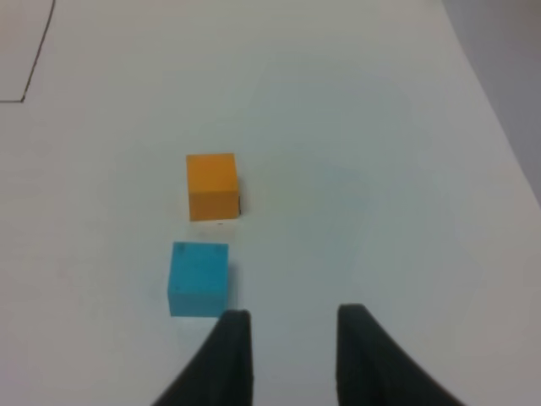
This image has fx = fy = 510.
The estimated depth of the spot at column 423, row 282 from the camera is 40.7 cm.
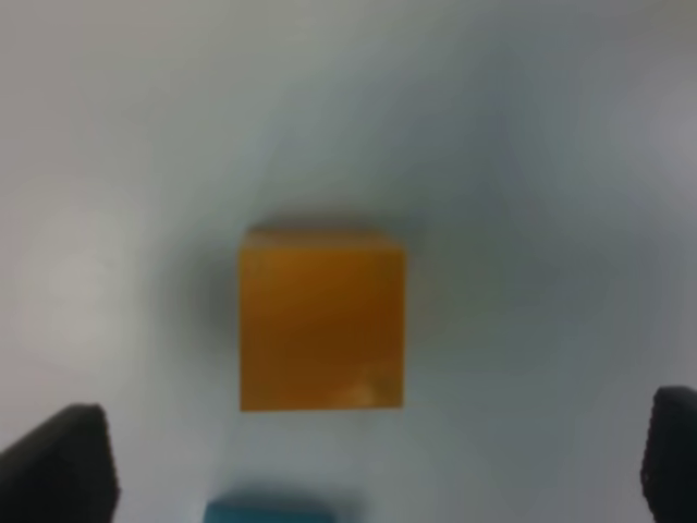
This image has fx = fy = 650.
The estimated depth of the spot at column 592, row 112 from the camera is 19.2 cm.
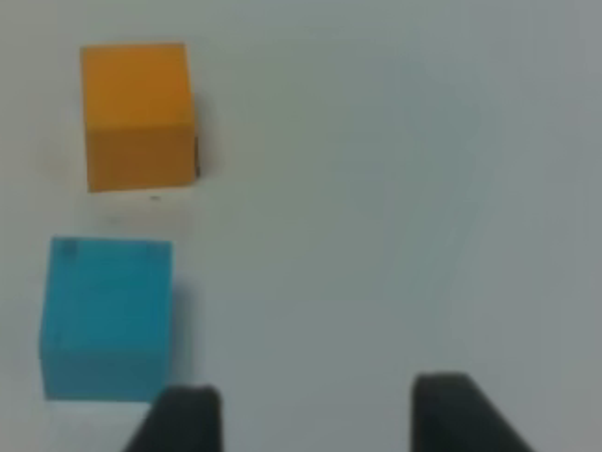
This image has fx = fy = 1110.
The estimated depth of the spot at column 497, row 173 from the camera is 45.2 cm.
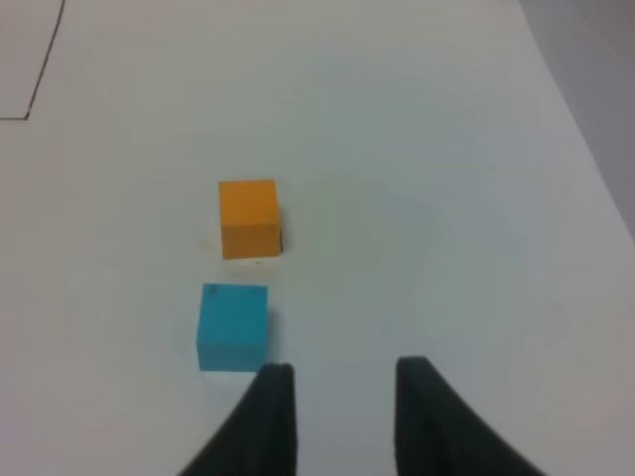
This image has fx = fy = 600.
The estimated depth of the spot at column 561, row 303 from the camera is 42.5 cm.
